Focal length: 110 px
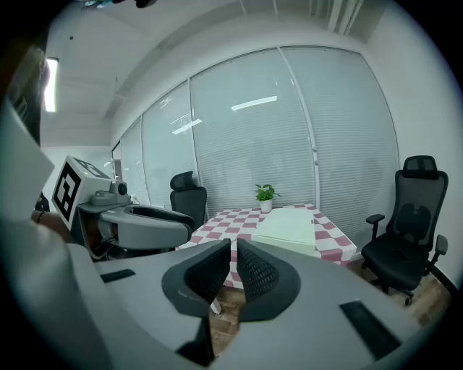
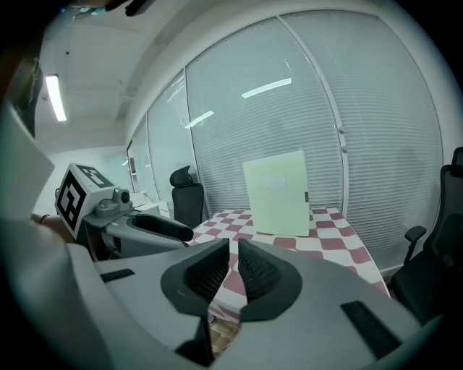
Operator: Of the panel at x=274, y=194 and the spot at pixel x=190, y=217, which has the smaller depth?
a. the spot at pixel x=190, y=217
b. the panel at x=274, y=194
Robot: b
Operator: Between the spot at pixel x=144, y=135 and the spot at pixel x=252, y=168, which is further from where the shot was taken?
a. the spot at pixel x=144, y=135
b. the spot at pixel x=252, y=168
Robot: a
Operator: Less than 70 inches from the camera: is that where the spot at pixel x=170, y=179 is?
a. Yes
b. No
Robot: a
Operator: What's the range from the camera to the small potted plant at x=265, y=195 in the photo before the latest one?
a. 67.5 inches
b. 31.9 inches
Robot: b
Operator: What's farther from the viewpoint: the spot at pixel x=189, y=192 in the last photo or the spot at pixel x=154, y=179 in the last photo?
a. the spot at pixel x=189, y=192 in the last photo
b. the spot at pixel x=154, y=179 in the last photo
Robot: b
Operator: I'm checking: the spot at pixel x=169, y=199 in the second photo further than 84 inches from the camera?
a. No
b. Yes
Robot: a
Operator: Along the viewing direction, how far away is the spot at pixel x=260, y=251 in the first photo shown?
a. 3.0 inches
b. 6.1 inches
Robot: a
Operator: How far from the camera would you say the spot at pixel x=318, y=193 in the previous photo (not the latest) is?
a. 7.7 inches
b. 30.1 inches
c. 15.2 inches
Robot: b
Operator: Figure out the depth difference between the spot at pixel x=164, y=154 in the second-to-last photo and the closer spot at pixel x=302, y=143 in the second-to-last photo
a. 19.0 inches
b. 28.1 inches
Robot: a
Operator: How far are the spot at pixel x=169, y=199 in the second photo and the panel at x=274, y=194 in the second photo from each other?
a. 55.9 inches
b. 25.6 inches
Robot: a
